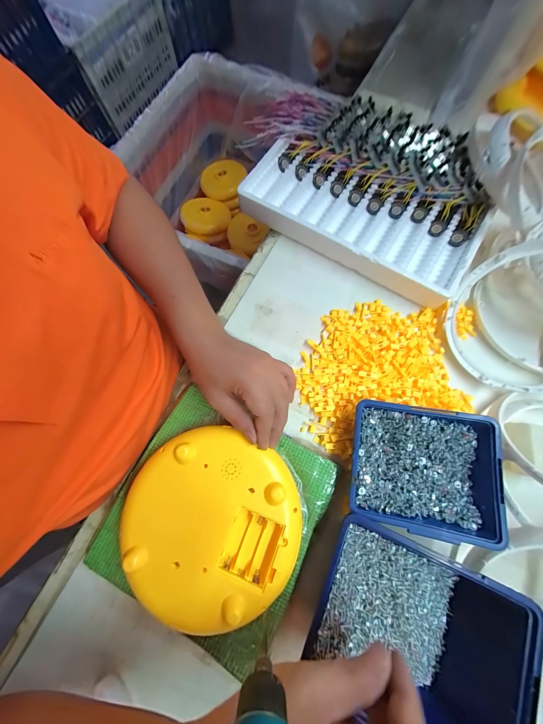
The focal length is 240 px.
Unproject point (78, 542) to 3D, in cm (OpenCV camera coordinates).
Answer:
(-22.6, 21.2, 28.5)

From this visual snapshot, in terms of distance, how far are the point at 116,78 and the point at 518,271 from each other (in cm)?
192.8

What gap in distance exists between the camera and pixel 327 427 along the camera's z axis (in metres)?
0.310

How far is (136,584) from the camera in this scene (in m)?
0.227

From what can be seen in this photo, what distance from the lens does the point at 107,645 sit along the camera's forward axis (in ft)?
0.849

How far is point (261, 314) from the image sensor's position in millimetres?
357

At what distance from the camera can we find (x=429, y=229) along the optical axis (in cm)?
36.9

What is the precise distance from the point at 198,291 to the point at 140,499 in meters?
0.241

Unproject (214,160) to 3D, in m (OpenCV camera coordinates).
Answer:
(-0.226, -0.803, 0.966)

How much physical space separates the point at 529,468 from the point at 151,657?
428 mm

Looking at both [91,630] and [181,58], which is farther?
[181,58]

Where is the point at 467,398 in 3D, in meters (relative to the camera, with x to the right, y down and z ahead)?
(0.256, 0.047, 0.315)

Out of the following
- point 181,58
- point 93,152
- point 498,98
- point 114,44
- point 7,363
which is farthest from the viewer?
point 181,58

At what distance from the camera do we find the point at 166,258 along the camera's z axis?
0.298 m

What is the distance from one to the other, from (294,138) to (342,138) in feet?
0.248

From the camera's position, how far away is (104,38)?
1100 mm

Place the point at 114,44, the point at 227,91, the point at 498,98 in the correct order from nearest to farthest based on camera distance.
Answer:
1. the point at 498,98
2. the point at 227,91
3. the point at 114,44

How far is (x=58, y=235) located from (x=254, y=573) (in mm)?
328

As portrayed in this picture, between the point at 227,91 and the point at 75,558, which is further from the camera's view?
the point at 227,91

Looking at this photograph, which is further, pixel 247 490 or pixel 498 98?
pixel 498 98

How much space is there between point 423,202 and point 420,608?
19.73 inches

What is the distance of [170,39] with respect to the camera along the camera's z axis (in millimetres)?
1368

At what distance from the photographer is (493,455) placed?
0.242 meters
